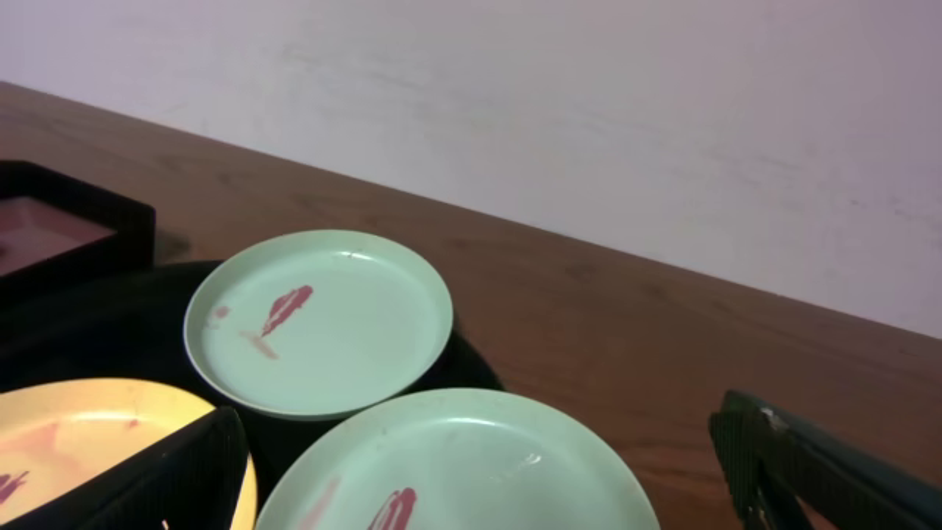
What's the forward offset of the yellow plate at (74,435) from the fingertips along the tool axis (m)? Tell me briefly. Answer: 0.119 m in the pointing direction.
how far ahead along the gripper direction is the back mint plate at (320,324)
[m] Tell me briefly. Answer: About 0.228 m, forward only.
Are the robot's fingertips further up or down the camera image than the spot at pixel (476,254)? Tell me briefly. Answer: In the camera image, the robot's fingertips appear further down.
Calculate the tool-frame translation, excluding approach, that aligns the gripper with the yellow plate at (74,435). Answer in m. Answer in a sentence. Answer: Go 0.211 m left and 0.118 m down.
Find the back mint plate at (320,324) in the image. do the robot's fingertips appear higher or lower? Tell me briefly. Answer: The robot's fingertips are lower in the image.
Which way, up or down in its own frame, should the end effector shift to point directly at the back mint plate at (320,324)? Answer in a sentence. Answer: Go down.
